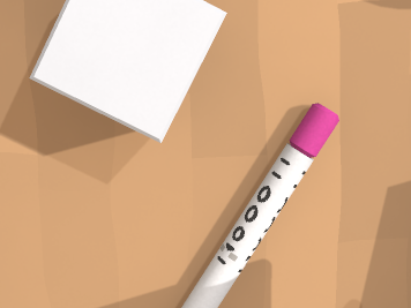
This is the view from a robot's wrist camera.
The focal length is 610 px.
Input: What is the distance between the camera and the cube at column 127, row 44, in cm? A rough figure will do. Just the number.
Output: 12
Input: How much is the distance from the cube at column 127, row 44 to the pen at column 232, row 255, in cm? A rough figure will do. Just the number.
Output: 6
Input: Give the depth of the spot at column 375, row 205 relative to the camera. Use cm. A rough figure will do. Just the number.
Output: 16
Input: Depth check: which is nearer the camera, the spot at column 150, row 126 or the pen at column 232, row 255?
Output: spot at column 150, row 126
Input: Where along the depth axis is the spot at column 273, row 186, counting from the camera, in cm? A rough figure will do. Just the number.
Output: 15
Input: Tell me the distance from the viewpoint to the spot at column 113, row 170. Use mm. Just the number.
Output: 158
